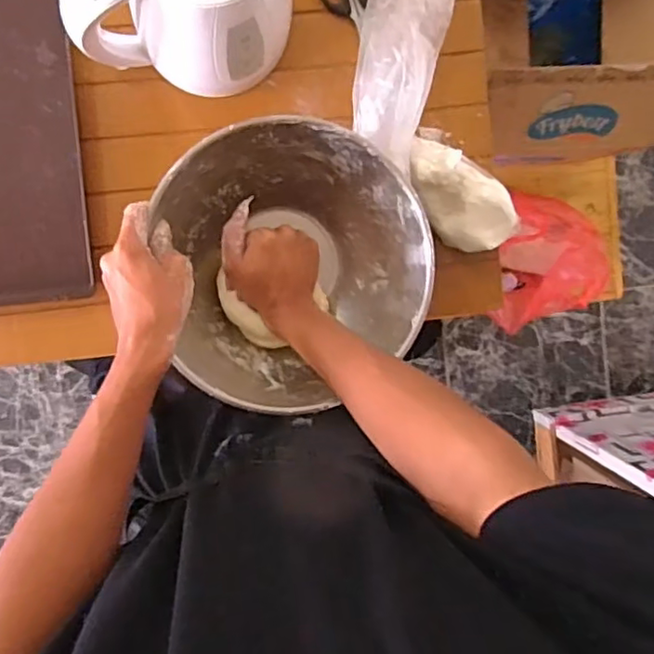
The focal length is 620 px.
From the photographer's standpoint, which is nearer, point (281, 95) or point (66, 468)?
point (66, 468)

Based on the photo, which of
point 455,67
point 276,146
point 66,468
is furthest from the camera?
point 455,67

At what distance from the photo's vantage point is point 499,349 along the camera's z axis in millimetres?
1497

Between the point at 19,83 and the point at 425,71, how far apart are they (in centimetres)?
39.9

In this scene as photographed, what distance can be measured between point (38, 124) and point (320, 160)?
0.920 ft

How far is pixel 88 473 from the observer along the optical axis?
446 millimetres

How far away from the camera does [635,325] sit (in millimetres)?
1546

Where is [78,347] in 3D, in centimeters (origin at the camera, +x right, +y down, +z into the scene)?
(-25.5, 1.8, 61.6)

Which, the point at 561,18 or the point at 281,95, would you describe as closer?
the point at 281,95

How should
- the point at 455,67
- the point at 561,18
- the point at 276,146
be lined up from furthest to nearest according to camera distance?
the point at 561,18, the point at 455,67, the point at 276,146

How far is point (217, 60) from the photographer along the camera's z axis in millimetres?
481

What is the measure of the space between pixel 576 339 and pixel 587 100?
2.726ft

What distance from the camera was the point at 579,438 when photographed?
1302 millimetres

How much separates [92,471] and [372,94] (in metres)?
0.420

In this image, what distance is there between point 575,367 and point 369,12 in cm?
119.0

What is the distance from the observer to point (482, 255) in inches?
26.01

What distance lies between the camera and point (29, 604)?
1.317 ft

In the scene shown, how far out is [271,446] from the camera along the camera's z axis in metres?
0.558

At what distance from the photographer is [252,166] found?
0.593 metres

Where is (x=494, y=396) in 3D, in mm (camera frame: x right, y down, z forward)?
(394, 153, 1542)

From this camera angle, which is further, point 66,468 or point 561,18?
point 561,18

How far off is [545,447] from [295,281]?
0.988m

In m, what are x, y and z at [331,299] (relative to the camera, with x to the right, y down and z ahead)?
(0.002, -0.033, 0.654)
